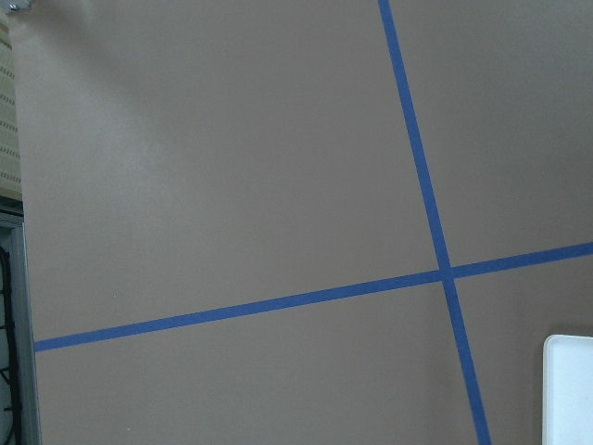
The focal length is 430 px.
camera to the point at [116, 71] distance pls
Measure in cm.
The depth is 45.0 cm.
Distance of the point at [56, 362] relative to the point at [405, 95], in cm?
Around 41.8 cm.
For the log: distance between the point at [116, 71] and the point at [52, 367], in cm?
It comes to 30.3 cm.
